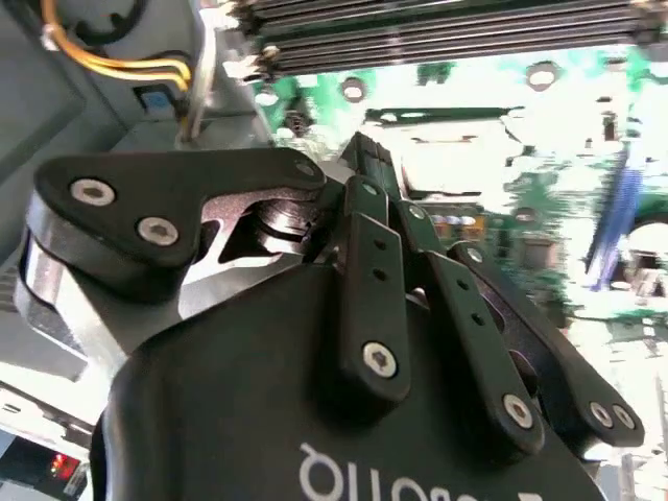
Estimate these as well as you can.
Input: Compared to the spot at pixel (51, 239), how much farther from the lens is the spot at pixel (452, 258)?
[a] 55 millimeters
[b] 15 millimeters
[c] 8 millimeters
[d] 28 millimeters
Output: a
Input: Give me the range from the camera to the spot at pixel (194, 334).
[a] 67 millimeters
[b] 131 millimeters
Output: a
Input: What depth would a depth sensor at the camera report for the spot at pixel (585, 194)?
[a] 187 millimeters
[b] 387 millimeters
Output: a
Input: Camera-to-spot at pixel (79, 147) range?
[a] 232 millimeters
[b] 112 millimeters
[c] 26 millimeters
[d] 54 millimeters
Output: a
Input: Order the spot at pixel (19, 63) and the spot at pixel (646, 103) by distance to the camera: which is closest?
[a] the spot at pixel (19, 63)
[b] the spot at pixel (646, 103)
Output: b
